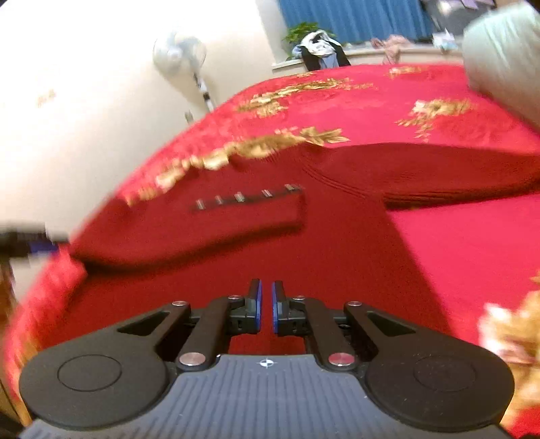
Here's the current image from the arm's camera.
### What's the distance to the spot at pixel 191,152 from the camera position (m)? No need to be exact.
0.68 m.

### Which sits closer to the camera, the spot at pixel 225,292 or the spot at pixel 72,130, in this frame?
The spot at pixel 225,292.

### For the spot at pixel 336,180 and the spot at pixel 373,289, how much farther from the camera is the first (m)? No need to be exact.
0.13 m.

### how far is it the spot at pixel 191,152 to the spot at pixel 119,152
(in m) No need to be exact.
1.12 m.

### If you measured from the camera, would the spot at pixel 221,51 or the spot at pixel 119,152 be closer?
The spot at pixel 119,152.

